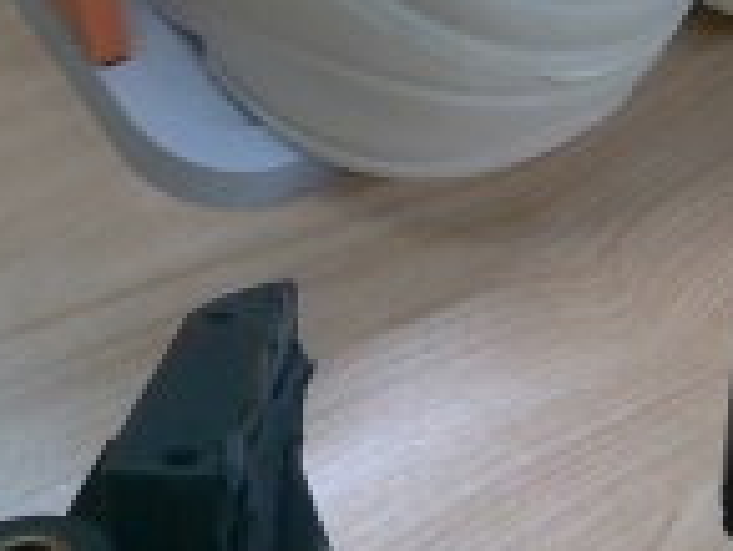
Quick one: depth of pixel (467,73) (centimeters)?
Around 17.0 centimeters.
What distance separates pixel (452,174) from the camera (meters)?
Around 0.191 meters.
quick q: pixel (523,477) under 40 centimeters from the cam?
Yes.
